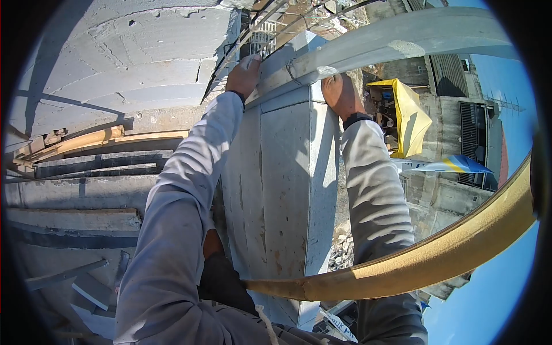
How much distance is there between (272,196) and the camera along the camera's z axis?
0.436m

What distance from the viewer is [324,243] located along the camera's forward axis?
1.154ft

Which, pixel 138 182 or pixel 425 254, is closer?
pixel 425 254

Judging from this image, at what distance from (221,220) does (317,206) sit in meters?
0.895

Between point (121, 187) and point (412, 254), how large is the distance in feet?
3.013

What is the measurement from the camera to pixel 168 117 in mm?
820

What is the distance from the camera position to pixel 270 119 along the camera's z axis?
0.394 meters

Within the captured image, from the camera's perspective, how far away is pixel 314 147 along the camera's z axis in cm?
28.9

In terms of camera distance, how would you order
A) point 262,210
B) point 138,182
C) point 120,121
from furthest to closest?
point 120,121
point 138,182
point 262,210

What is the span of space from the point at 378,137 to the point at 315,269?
0.306m

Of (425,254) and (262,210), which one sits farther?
(262,210)

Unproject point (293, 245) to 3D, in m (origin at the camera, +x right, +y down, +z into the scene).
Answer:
(0.039, 0.155, 0.375)

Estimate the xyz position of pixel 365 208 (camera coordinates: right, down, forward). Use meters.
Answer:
(0.135, 0.049, 0.240)

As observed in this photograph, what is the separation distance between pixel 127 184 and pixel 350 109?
842mm

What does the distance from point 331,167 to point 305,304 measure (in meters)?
0.366

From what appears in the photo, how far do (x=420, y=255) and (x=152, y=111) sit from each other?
3.725 feet

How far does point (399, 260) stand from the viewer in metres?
0.119

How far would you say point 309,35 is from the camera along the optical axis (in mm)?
246

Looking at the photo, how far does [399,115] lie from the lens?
561.0cm

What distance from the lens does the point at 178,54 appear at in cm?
28.3

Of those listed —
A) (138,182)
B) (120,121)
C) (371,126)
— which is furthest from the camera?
(120,121)

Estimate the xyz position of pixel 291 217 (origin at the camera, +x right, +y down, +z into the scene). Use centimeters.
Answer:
(3.2, 8.6, 36.9)
